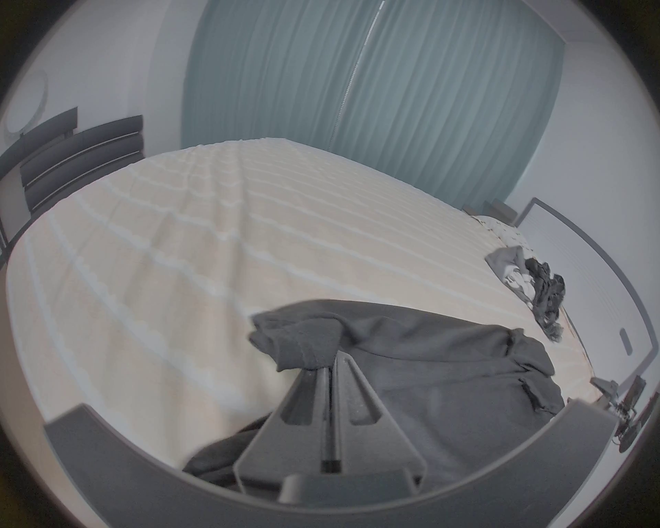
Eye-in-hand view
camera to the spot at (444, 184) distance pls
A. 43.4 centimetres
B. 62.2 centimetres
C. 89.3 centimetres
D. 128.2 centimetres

D

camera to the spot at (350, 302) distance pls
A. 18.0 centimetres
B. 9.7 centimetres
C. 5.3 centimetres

A

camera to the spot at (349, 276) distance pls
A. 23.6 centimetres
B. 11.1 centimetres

A

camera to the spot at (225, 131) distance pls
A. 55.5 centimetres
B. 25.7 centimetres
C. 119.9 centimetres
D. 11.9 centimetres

C

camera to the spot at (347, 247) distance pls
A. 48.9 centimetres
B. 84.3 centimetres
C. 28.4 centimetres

C

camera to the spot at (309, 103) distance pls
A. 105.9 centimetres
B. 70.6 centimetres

A

